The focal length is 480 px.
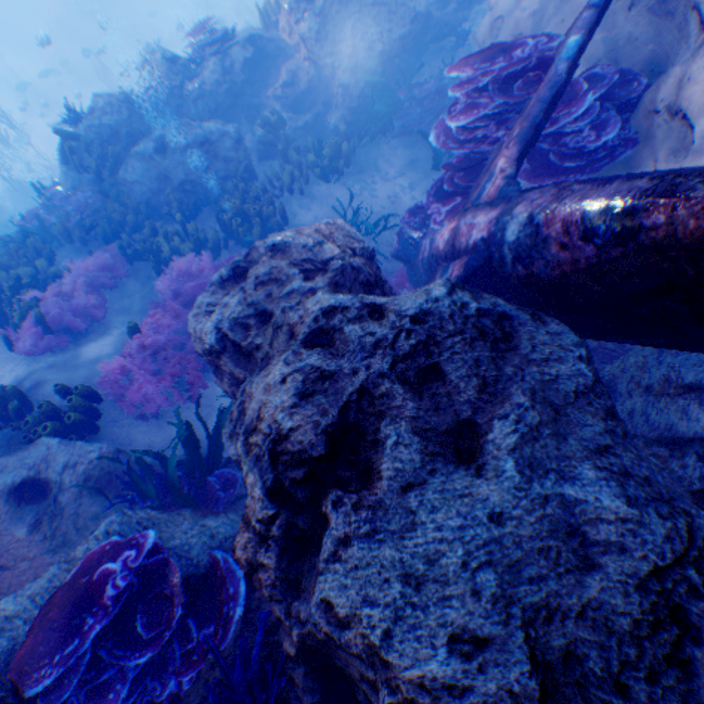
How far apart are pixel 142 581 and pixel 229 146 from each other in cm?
898

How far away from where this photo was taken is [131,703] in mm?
3087

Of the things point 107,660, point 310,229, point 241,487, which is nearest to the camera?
point 107,660

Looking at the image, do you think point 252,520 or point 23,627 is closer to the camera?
point 252,520

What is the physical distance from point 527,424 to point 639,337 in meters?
0.99

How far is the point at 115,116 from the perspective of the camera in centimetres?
1123

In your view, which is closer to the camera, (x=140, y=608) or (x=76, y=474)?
(x=140, y=608)

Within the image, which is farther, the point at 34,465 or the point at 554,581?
the point at 34,465

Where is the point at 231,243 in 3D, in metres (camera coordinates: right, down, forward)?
(-2.39, -2.14, 9.63)

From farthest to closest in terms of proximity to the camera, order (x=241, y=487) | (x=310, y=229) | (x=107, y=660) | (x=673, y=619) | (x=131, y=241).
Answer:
1. (x=131, y=241)
2. (x=241, y=487)
3. (x=310, y=229)
4. (x=107, y=660)
5. (x=673, y=619)

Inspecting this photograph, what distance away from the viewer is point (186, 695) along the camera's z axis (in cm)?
317

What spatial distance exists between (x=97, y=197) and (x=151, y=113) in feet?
9.94

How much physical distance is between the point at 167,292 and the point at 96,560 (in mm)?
5658

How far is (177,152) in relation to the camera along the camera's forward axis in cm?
1007

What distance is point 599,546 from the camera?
1.92m

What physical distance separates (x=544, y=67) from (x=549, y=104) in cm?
104

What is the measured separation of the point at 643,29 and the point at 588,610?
679 cm

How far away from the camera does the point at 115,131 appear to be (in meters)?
11.2

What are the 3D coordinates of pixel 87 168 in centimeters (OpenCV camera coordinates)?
(-574, -395, 1066)

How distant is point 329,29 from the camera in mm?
9892

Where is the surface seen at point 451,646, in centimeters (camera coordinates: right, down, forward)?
(36, 106, 166)

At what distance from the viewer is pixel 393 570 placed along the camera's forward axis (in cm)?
193

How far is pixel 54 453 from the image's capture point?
18.7 ft
